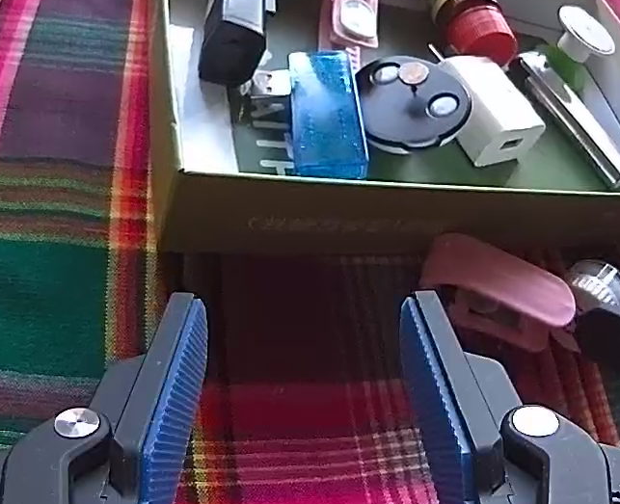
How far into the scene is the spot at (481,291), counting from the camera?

6.5 inches

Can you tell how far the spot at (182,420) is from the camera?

3.9 inches

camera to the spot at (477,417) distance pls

3.3 inches

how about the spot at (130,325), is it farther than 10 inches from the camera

nope

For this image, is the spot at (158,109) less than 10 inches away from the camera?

yep

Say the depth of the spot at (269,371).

6.0 inches

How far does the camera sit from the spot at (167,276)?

6.1 inches

